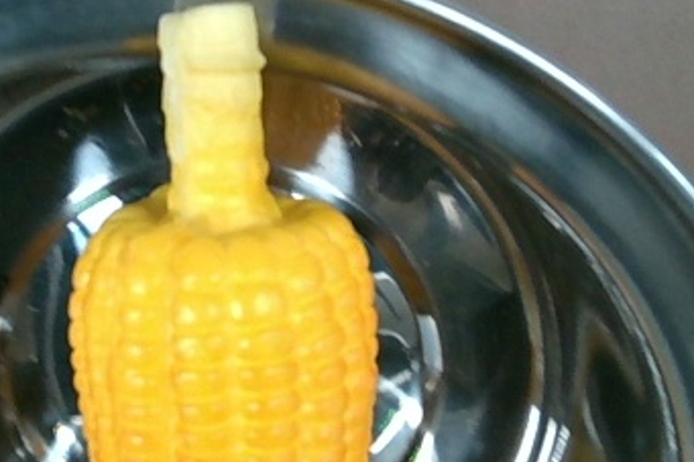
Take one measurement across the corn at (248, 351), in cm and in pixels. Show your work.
Physical size ~ 4.8 cm
Edges: (72, 351), (375, 351)
Size in the image = 375 - 72 = 303 px
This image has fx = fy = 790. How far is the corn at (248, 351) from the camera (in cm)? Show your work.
Distance = focal length * physical size / size in the image = 790 * 4.8 / 303 = 12.5 cm
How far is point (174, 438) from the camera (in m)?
0.120
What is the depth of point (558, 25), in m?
0.249
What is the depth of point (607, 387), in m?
0.171
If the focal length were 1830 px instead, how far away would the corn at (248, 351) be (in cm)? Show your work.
Distance = focal length * physical size / size in the image = 1830 * 4.8 / 303 = 29.0 cm
